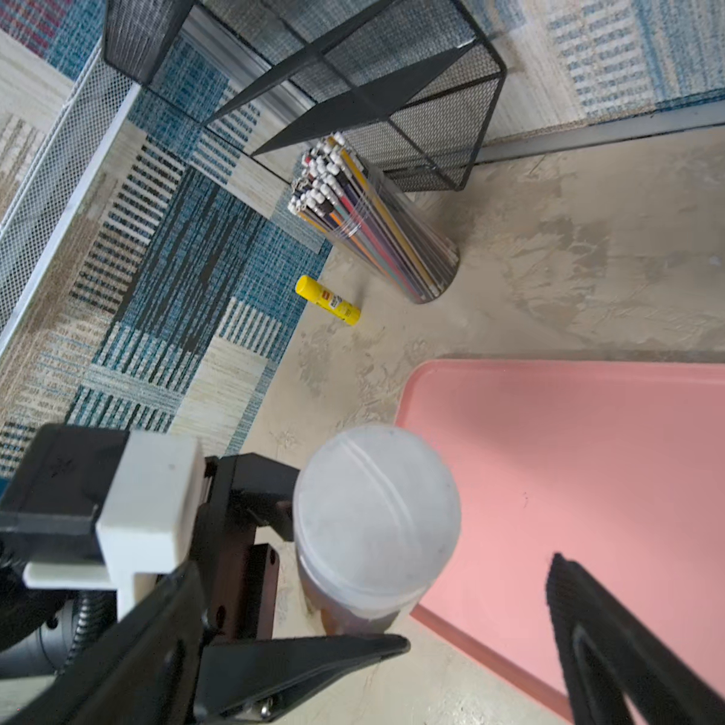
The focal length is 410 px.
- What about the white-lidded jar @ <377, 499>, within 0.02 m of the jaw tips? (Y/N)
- N
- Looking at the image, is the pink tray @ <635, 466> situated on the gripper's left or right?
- right
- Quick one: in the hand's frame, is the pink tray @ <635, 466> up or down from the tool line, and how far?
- down: 0.098 m
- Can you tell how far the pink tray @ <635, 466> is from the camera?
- 0.279 m
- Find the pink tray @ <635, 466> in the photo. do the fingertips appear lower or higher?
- lower
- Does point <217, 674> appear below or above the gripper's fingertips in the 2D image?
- below
